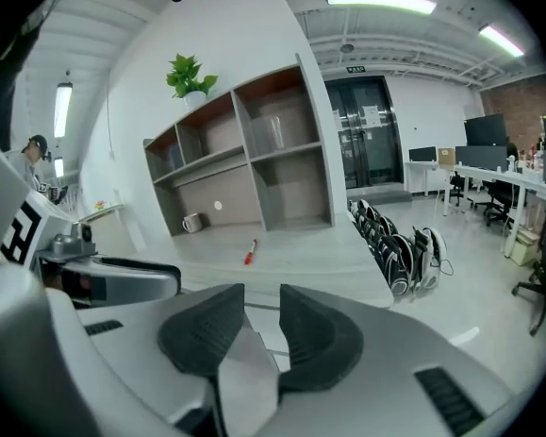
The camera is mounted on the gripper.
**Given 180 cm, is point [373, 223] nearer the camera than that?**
Yes.

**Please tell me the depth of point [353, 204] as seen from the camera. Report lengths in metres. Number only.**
1.667

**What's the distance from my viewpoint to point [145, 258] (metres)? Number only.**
0.507

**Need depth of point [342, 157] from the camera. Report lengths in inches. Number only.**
110.1

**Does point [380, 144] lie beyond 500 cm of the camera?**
No.

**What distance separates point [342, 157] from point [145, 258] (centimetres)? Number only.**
346.1

